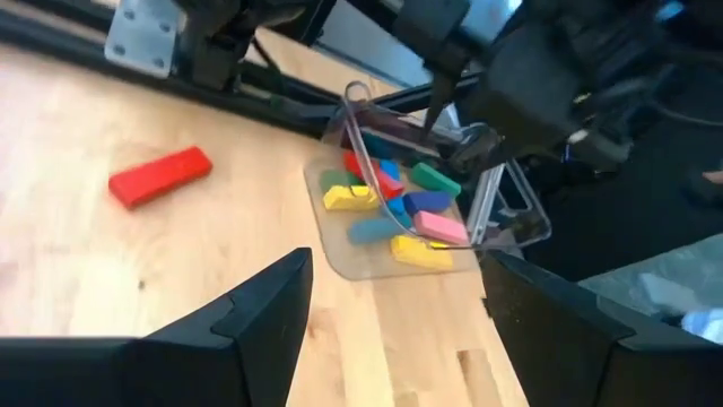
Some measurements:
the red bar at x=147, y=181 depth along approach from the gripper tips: 17.2 cm.
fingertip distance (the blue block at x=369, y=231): 29.3 cm.
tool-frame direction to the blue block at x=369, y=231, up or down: Down.
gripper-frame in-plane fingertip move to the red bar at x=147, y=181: Left by 17.7 cm / down by 2.1 cm.
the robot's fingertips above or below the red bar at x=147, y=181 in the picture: Below.
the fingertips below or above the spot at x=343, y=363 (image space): Above.
